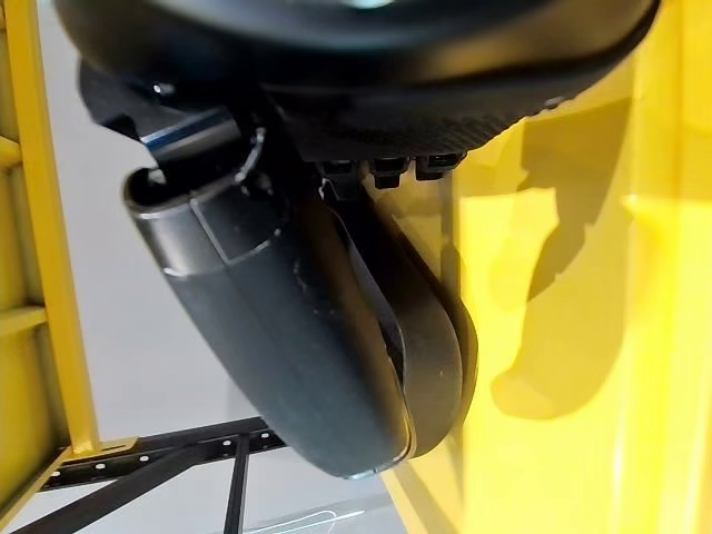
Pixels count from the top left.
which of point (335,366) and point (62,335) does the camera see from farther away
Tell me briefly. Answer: Between point (62,335) and point (335,366), the one that lies farther from the camera is point (62,335).
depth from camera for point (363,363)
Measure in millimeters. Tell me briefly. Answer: Point (363,363) is at a depth of 64 mm.
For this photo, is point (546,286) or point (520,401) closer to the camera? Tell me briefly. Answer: Between point (546,286) and point (520,401), the lens is nearest to point (546,286).
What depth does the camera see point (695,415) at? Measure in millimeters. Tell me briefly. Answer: Along the camera's viewing axis, point (695,415) is 80 mm out.
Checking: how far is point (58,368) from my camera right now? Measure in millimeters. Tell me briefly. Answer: From the viewpoint of this photo, point (58,368) is 438 mm away.
